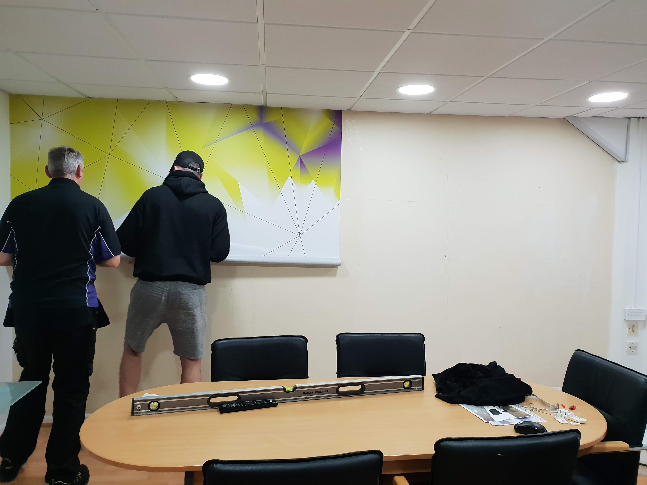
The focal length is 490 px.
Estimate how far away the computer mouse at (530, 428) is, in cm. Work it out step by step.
Opposite edges: (514, 428), (545, 428)
Actual size ≈ 11.5 cm
Size in the image = 545 - 514 = 31 px
Distance from the camera = focal length × actual size / size in the image = 490 × 11.5 / 31 = 181.8 cm
